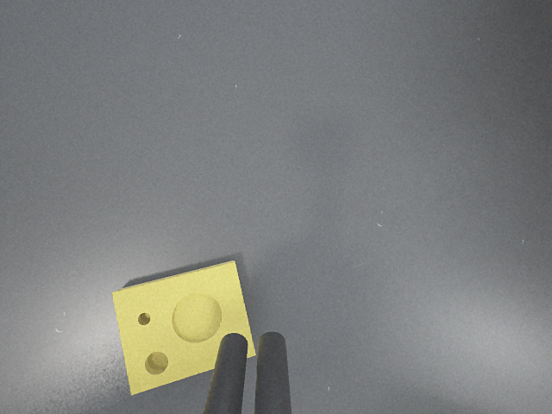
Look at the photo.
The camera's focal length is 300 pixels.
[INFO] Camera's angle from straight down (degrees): 13
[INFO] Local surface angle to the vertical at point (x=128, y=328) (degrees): 90
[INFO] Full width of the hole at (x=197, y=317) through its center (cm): 3
